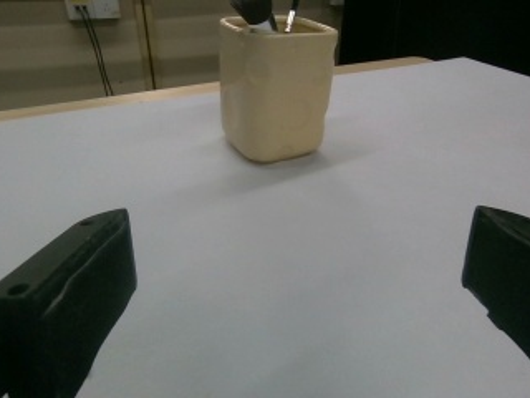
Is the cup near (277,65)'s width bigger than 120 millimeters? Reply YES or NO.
NO

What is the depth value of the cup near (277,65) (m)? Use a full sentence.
The distance from the camera to the cup near (277,65) is 0.268 meters.

